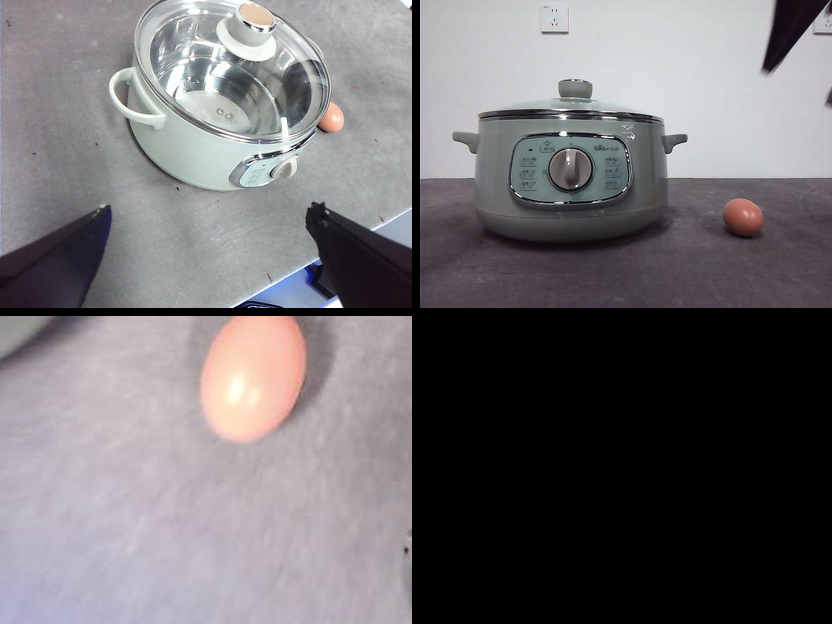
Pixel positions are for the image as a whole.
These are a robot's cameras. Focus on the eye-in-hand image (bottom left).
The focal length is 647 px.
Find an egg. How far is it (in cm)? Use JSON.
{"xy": [255, 374], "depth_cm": 26.8}
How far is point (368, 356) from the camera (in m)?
0.293
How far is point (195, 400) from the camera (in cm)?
31.2
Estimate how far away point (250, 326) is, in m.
0.274
